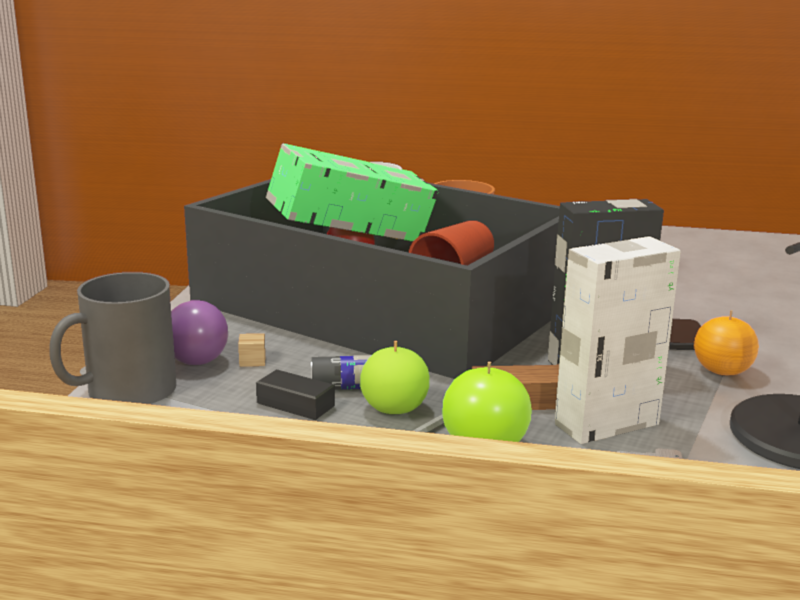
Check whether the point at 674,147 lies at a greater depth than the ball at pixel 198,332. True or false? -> True
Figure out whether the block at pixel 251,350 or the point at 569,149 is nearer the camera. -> The block at pixel 251,350
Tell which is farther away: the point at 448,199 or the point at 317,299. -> The point at 448,199
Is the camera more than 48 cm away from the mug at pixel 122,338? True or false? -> True
